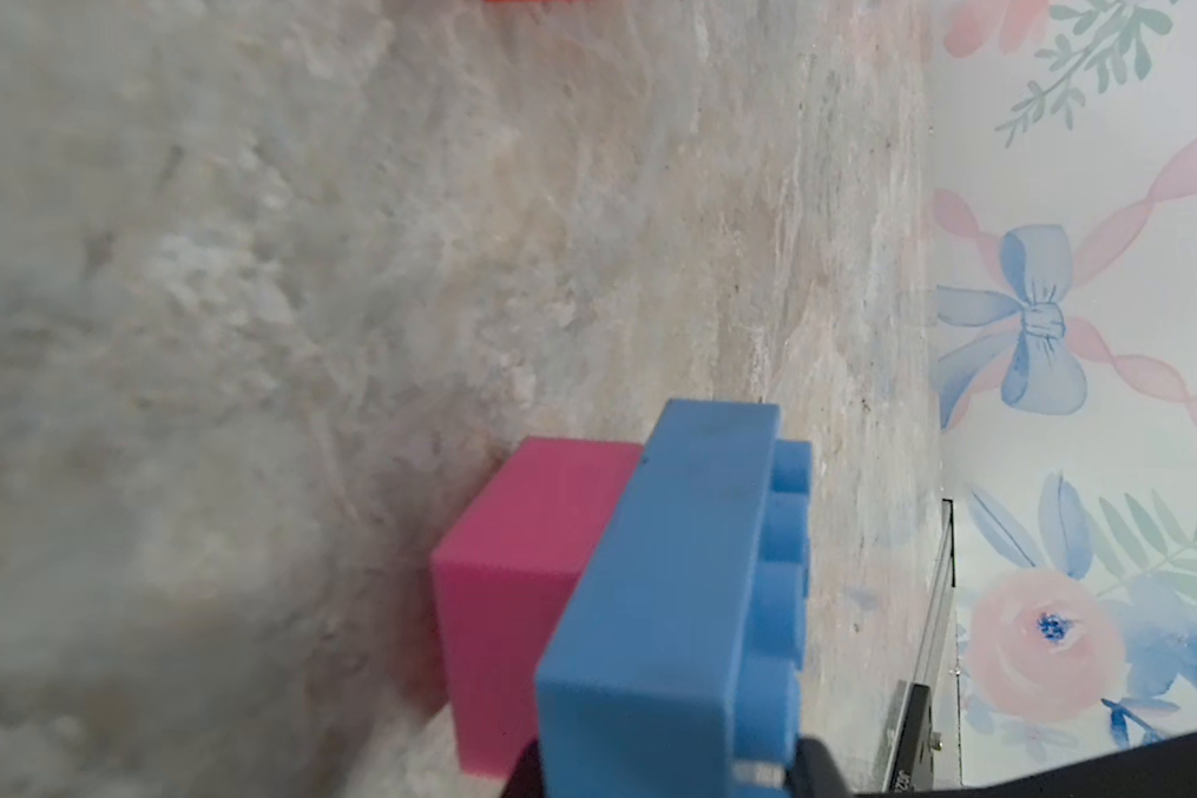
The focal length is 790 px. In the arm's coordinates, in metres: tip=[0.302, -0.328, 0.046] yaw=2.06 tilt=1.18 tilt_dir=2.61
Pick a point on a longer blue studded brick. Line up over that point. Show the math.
Longer blue studded brick: pixel (666, 652)
Where the gripper would land: (487, 721)
Gap right in the picture ≈ -0.020 m (as if seen from straight overhead; perspective puts the point's pixel right of the landing spot)
Gap up in the picture ≈ 0.021 m
Picture right, in the arm's axes = (cos(yaw), sin(yaw)) = (cos(2.06), sin(2.06)) = (-0.470, 0.883)
Picture up, in the arm's axes = (-sin(yaw), cos(yaw)) = (-0.883, -0.470)
Move = gap right × picture right + gap up × picture up = -0.020 × (-0.470, 0.883) + 0.021 × (-0.883, -0.470) = (-0.009, -0.028) m
New position = tip + move = (0.302, -0.328) + (-0.009, -0.028) = (0.293, -0.356) m
Distance to move = √((-0.009)² + (-0.028)²) = 0.029 m
Lined up to begin with (within 0.02 m)? 0.029 ≥ 0.02, so no
